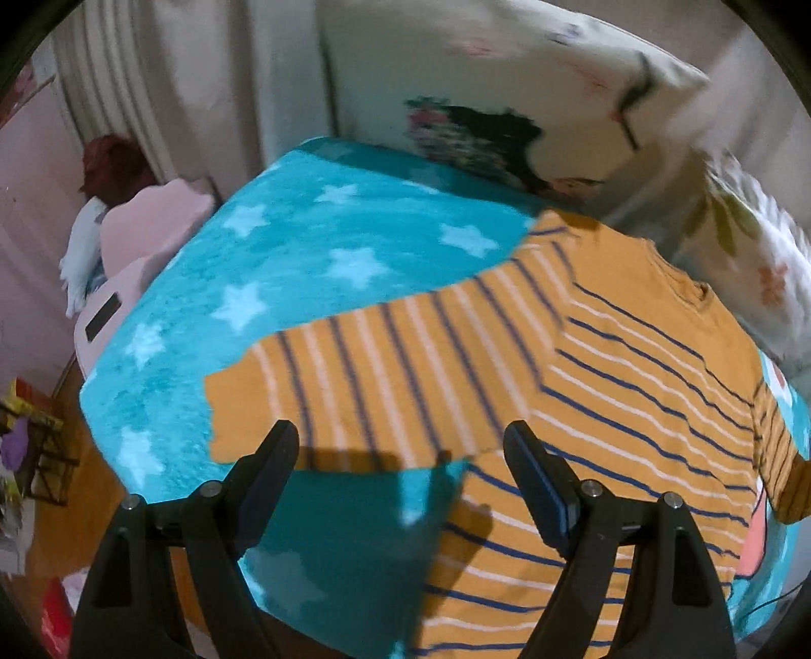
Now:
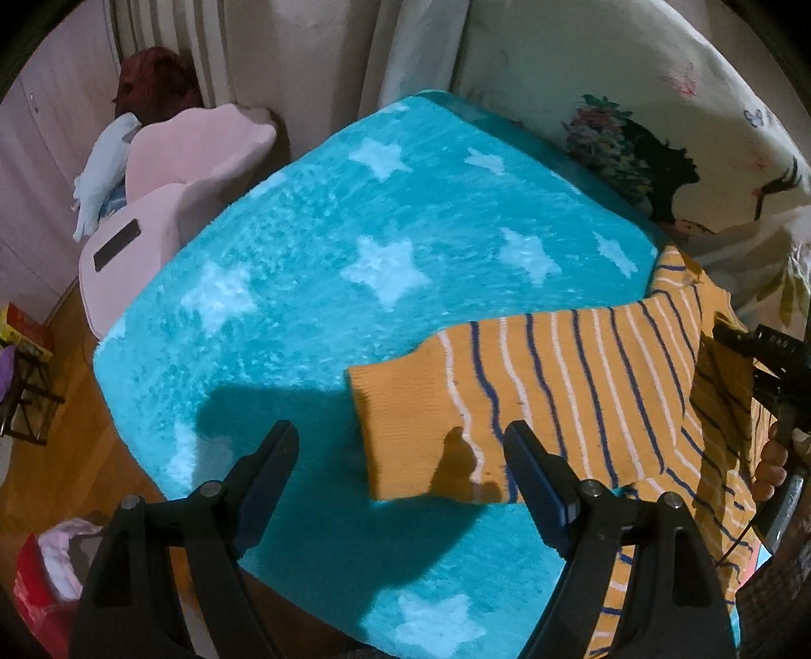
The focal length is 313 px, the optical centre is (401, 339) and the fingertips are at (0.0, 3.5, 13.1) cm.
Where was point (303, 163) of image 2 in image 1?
[195, 239]
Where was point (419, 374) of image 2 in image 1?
[245, 376]
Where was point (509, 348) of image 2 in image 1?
[316, 346]
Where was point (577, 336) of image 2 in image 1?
[389, 325]
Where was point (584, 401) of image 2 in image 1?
[398, 381]
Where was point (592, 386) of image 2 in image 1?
[410, 366]
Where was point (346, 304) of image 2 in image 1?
[213, 335]
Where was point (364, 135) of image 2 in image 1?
[238, 203]
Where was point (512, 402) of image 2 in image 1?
[316, 388]
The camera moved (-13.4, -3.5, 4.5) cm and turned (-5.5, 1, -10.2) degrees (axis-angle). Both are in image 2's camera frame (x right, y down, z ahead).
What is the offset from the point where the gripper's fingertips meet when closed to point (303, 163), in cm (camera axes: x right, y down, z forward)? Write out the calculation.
In image 1: (195, 239)
Lens distortion: too large to triangulate
Depth by eye ≈ 22.6 cm
Right of the camera ≈ -8.4 cm
Down from the camera ≈ -15.0 cm
From the fingertips = (right, down, depth) - fingertips = (-8.4, -15.0, 22.6) - (0.0, 3.5, 13.1) = (-8.4, -18.5, 9.5) cm
Between the fingers? no
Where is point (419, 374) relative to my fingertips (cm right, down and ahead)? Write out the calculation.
In image 1: (245, 376)
Lens distortion: too large to triangulate
Depth by eye ≈ 16.9 cm
Right of the camera = (x - centre x) * depth / focal length = (419 - 401) * 16.9 / 313 = 1.0 cm
Down from the camera = (y - centre y) * depth / focal length = (374 - 339) * 16.9 / 313 = 1.9 cm
From the fingertips = (right, down, depth) - fingertips = (1.0, 1.9, 16.9) - (0.0, 3.5, 13.1) = (1.0, -1.6, 3.8) cm
Between the fingers? no
